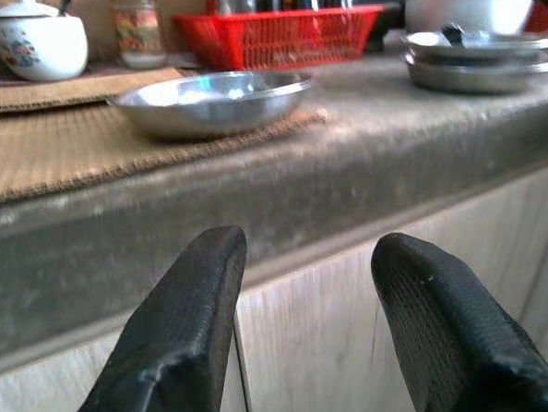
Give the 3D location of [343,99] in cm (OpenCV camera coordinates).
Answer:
(7.8, -11.9, 42.2)

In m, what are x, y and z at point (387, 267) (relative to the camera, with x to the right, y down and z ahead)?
(0.028, 0.015, 0.093)

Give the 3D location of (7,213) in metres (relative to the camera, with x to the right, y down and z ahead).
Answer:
(-0.148, 0.004, 0.214)

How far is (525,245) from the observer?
50.1cm

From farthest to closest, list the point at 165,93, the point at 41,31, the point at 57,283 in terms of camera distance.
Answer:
the point at 41,31
the point at 165,93
the point at 57,283

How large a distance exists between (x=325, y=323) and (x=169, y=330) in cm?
32.3

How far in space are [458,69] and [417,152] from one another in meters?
0.15

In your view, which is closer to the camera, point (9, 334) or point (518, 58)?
point (9, 334)

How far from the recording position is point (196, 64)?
674 mm

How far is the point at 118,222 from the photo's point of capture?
0.23 metres

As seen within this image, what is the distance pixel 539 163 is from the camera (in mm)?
421

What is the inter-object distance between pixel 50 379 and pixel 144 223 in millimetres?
127

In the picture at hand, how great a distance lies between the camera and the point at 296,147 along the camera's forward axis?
0.28 m

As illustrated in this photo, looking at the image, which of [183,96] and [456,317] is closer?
[456,317]

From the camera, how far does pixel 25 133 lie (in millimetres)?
333

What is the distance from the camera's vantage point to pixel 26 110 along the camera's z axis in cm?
40.0

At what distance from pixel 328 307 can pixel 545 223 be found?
0.36 m

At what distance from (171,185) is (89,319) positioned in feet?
0.33

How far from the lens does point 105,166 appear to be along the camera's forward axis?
248mm

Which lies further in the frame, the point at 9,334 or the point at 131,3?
the point at 131,3

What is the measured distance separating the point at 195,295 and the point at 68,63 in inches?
24.73

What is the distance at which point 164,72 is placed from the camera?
0.54m

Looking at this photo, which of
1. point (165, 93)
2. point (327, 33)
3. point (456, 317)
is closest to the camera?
point (456, 317)
